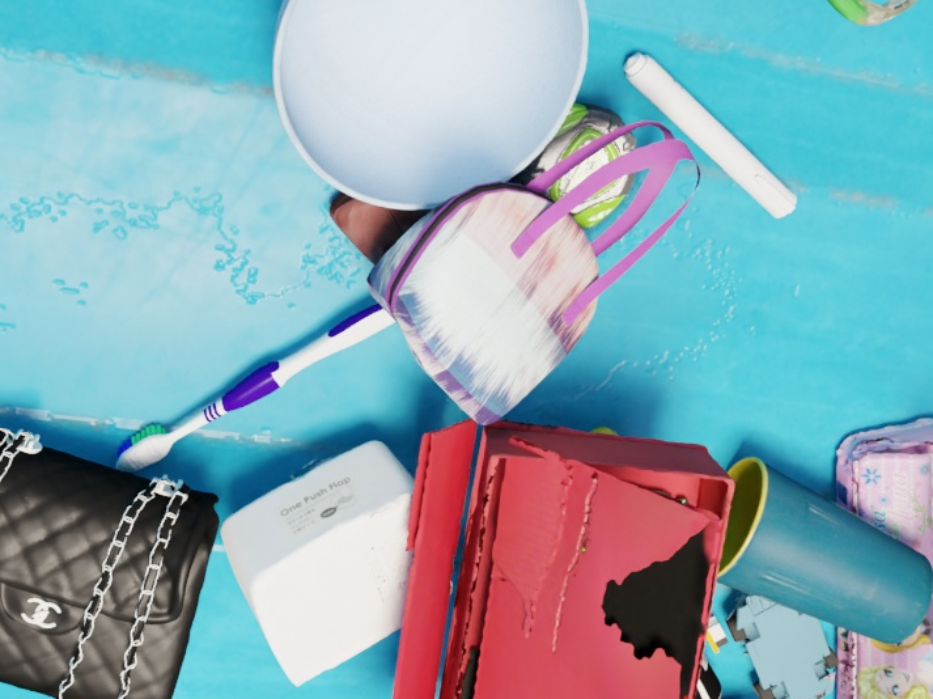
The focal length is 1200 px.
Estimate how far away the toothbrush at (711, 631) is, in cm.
73.7
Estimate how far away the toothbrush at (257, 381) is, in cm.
64.6
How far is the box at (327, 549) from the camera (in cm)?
67.1
